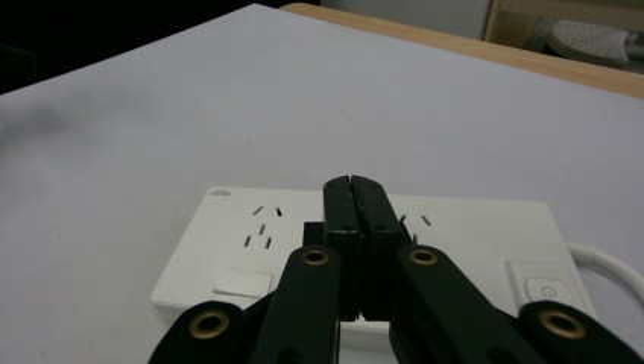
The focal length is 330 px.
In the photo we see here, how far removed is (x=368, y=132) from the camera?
0.959 feet

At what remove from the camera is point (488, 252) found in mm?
169

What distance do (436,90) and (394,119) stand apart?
2.65 inches

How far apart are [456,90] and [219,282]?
28.5cm

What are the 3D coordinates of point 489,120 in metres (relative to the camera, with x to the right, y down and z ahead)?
(0.148, -0.054, 0.289)

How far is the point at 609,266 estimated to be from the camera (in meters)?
0.18

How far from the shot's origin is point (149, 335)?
0.18m

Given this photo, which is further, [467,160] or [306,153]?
[306,153]

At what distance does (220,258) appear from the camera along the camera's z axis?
0.18 metres

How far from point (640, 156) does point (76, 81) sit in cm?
60.3

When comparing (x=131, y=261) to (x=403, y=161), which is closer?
(x=131, y=261)

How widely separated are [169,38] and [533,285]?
57.4 cm

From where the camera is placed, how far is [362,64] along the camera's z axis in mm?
389

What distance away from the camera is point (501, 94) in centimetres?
31.6

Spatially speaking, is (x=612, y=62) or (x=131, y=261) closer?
(x=131, y=261)

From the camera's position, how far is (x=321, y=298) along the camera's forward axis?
5.9 cm

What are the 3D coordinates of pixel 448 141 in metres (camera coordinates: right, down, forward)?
(0.105, -0.033, 0.273)

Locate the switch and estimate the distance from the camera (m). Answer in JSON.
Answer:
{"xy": [546, 291], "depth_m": 0.150}
